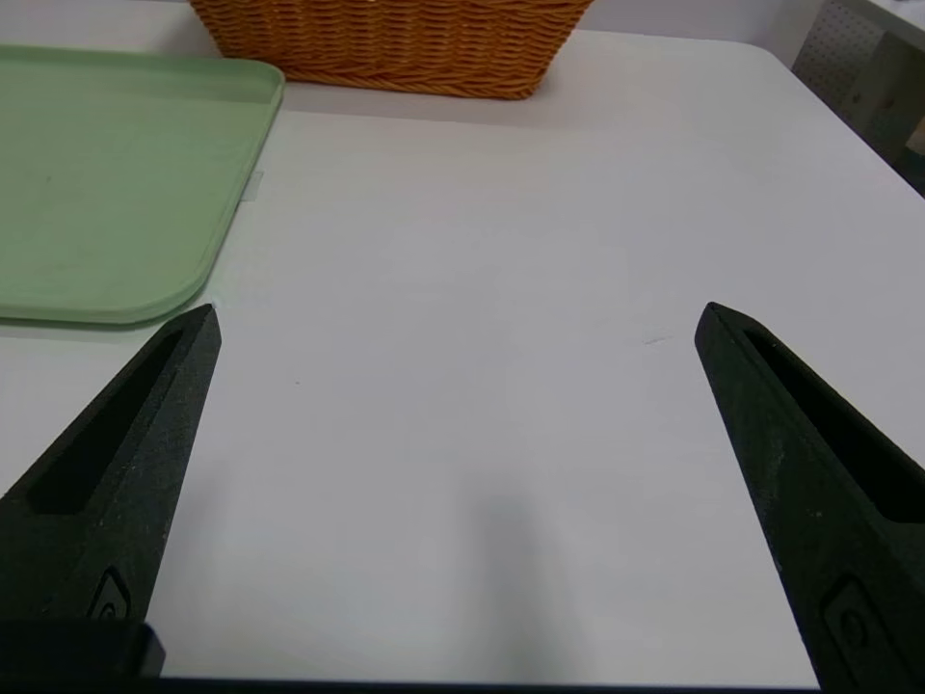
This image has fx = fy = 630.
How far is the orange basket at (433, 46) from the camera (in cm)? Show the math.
Real size ≈ 22.9 cm
Edge pixels: (220, 49), (558, 49)
Size in the image = 558 - 220 = 338 px
Depth = focal length · real size / size in the image = 630 · 22.9 / 338 = 42.7 cm
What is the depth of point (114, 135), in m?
0.371
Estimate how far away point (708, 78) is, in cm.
49.2
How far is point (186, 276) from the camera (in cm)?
28.3
